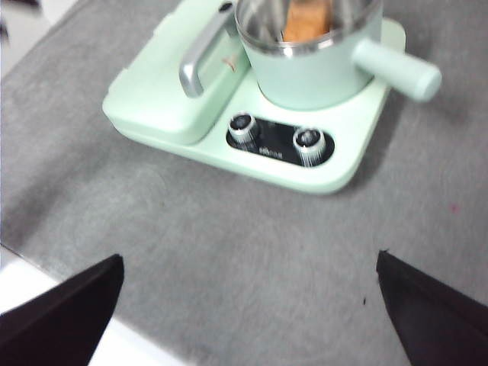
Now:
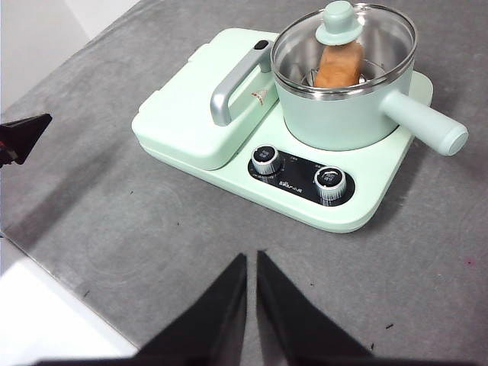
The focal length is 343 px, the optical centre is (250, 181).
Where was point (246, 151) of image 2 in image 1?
[222, 121]
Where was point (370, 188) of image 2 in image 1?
[349, 145]
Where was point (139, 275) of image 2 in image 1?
[130, 259]
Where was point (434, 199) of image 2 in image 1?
[415, 149]
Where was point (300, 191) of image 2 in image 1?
[280, 156]
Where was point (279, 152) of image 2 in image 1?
[256, 118]
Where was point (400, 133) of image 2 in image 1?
[375, 84]
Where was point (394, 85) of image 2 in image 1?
[365, 33]
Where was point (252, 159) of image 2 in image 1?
[229, 129]
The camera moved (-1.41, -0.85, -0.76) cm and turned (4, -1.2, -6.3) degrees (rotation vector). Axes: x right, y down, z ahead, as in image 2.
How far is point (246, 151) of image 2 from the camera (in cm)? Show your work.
Match in image 1: (222, 121)
Lens distortion: small
Corrected for the turn = (222, 121) rotated by (-4, 1.2, 6.3) degrees = (235, 143)
Shift in x = 235 − 246 = -11 px
Pixels from centre = 235 − 250 = -15 px
Depth = (focal length × move right − pixels from centre × move ahead) ÷ shift = (343 × (-1.41) − (-15) × (-0.76)) ÷ (-11) = (-483.63 − 11.4) ÷ (-11) = -495.03 ÷ (-11) = 45.0 cm
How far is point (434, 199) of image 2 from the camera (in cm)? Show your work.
Match in image 1: (415, 149)
Lens distortion: small
Corrected for the turn = (415, 149) rotated by (-4, 1.2, 6.3) degrees = (425, 192)
Shift in x = 425 − 434 = -9 px, too small to triangulate
Depth ≈ 40.6 cm
